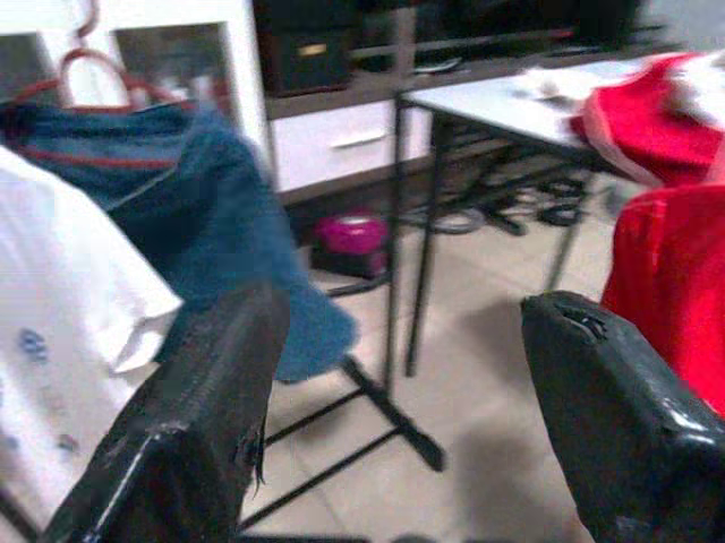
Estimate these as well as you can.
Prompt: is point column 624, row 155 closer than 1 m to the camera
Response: yes

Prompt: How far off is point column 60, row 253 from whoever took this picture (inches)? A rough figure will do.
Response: about 17 in

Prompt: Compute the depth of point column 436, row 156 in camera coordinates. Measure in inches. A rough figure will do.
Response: about 34 in

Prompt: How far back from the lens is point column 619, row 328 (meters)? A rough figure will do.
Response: about 0.08 m

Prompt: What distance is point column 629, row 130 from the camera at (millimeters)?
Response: about 529 mm

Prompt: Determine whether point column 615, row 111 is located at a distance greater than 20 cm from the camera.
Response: yes

